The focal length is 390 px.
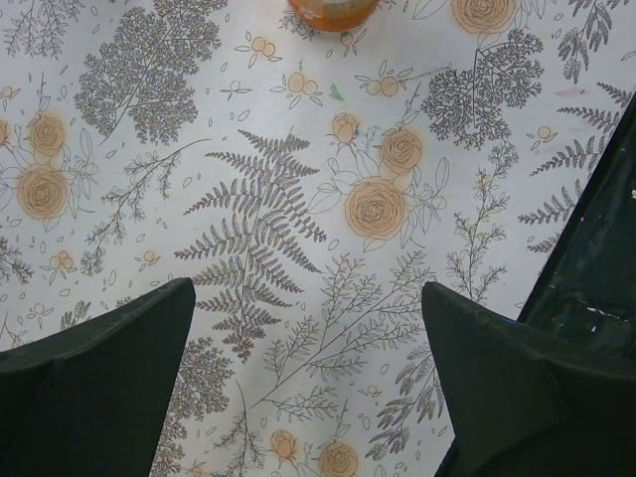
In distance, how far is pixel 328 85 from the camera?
0.840 feet

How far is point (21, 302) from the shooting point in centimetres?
28.4

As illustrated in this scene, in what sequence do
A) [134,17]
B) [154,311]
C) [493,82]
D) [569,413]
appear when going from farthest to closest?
[134,17] > [493,82] > [154,311] > [569,413]

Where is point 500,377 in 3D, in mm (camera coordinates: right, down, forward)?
(45, 32, 91)

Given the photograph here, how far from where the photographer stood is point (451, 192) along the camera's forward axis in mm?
251

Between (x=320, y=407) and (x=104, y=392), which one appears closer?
(x=104, y=392)

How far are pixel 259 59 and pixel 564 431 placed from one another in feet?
0.849

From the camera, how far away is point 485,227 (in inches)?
9.85

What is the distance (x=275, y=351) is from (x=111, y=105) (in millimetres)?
206

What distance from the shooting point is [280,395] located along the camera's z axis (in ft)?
0.878

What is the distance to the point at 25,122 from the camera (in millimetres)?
277

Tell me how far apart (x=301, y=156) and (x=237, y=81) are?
6.7 centimetres

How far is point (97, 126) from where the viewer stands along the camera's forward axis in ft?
0.893

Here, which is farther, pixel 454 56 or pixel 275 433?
pixel 275 433

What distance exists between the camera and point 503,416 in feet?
0.297

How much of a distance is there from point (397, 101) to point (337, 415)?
21.3cm

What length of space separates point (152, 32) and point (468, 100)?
218 mm

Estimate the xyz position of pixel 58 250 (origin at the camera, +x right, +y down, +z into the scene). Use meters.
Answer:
(-0.182, 0.006, 0.279)

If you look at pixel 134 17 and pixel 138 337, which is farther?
pixel 134 17

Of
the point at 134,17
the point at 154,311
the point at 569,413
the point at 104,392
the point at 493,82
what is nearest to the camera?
the point at 569,413

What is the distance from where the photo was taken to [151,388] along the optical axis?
0.114 meters

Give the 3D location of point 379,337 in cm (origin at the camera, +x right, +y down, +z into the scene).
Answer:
(4.6, 6.3, 26.0)

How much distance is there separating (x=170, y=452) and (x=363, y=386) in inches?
5.81
